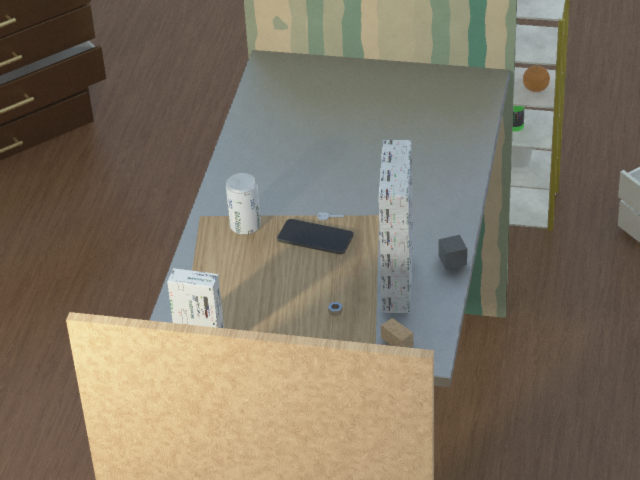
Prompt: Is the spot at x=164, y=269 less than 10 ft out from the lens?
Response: No.

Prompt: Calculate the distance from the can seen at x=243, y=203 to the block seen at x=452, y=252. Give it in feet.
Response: 1.5 ft.

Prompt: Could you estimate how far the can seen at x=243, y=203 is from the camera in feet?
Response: 12.3 ft.

